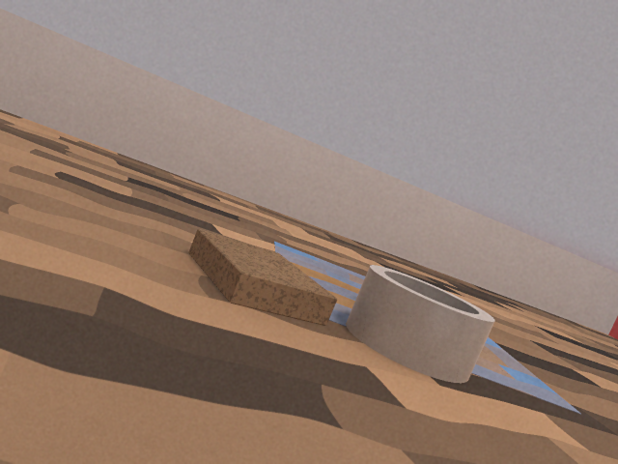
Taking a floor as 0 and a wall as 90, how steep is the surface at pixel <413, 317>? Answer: 90 deg.
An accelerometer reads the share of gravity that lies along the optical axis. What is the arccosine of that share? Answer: 84 deg.
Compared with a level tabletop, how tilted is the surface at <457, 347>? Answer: 90 deg.
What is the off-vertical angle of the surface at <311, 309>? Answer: 0 deg.
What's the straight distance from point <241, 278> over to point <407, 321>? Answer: 12cm.
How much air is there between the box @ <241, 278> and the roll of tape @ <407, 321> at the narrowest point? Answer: 2cm.
